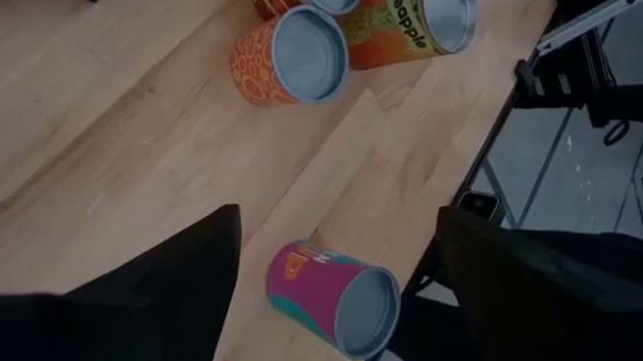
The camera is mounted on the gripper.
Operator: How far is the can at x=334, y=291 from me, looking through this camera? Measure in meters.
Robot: 0.253 m
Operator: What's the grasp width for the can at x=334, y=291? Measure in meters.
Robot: 0.058 m
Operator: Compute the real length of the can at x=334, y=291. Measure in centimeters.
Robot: 10.3 cm
